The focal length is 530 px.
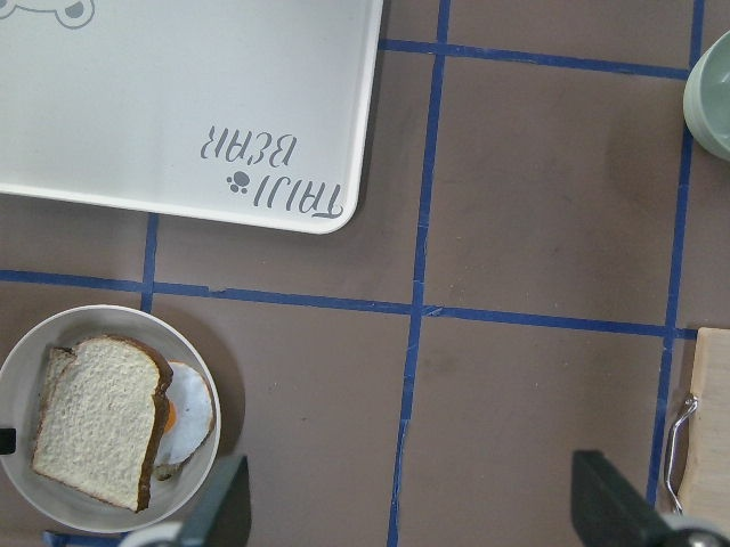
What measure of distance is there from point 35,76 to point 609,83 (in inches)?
20.41

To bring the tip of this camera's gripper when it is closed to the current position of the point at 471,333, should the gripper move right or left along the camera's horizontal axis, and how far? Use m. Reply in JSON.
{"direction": "right", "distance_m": 0.084}

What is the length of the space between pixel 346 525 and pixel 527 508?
169mm

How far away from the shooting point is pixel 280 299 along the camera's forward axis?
0.482 metres

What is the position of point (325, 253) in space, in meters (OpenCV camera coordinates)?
(-0.038, -0.018, 0.482)

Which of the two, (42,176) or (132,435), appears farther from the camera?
(42,176)

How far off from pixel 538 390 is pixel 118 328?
38.5 cm

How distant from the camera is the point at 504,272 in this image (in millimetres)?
486

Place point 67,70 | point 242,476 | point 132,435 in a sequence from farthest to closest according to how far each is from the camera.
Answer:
1. point 67,70
2. point 132,435
3. point 242,476

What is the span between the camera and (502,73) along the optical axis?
0.481 m

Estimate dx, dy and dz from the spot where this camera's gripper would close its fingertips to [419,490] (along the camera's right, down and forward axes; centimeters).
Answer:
(3.6, 14.3, 32.9)

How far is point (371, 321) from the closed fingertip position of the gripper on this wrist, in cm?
32.5

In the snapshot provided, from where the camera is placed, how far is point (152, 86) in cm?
47.5

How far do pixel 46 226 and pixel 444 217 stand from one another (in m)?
0.360

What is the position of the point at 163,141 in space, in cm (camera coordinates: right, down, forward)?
(-18.3, -11.8, 47.6)

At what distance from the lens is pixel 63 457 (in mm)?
455

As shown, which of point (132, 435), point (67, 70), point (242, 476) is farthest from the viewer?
point (67, 70)

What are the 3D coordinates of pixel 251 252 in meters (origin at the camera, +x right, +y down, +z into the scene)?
(-0.105, -0.019, 0.481)

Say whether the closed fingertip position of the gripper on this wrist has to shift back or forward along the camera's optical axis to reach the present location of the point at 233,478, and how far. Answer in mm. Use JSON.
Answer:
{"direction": "back", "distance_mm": 28}

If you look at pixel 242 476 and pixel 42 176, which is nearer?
pixel 242 476

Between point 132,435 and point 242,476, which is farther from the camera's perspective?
point 132,435

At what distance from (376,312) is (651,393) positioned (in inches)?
10.51

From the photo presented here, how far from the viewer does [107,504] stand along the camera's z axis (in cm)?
47.8

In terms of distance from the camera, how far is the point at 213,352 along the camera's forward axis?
483mm

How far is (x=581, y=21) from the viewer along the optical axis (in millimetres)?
482

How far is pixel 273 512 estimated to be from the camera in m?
0.487

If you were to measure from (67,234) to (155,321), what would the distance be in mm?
122
